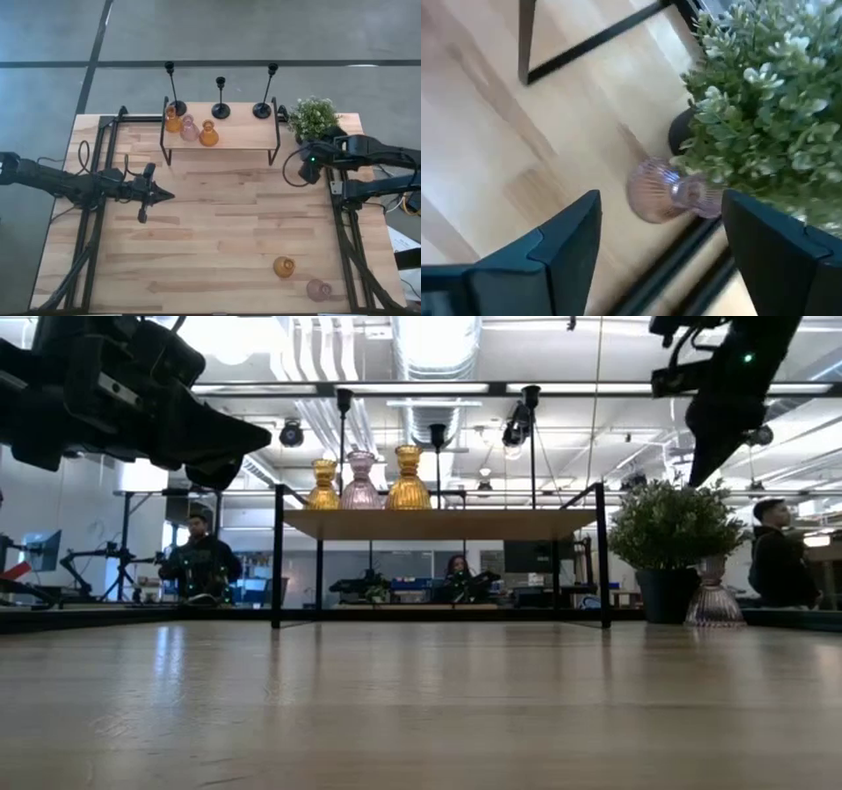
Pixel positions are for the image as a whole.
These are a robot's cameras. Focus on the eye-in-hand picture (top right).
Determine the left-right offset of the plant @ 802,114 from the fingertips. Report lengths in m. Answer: 0.07 m to the right
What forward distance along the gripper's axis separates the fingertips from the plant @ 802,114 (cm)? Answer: 4 cm
